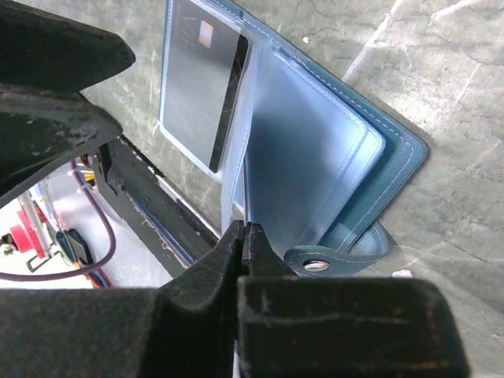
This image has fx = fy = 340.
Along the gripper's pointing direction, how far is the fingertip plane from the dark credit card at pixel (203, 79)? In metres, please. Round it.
I'd say 0.08 m.
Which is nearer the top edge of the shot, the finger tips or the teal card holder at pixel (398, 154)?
The teal card holder at pixel (398, 154) is closer to the top edge than the finger tips.
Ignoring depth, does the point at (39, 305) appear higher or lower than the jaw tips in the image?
In the image, the point at (39, 305) appears lower than the jaw tips.
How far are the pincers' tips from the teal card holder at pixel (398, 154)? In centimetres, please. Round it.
About 7 cm.
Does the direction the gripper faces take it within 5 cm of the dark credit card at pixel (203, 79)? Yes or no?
Yes.
